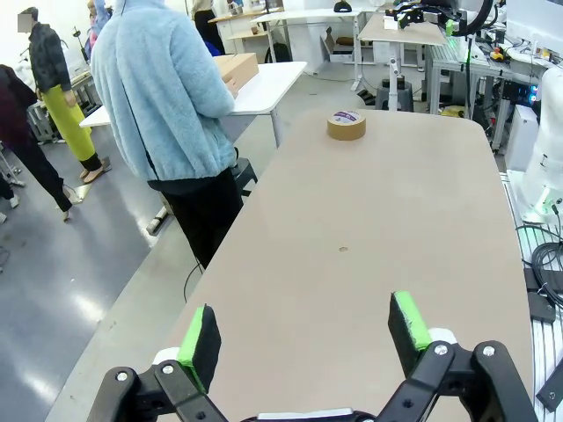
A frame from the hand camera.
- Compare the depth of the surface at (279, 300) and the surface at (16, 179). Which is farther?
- the surface at (16, 179)
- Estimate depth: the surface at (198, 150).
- 32.5 inches
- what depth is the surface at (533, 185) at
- 27.3 inches
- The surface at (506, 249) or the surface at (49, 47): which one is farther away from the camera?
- the surface at (49, 47)
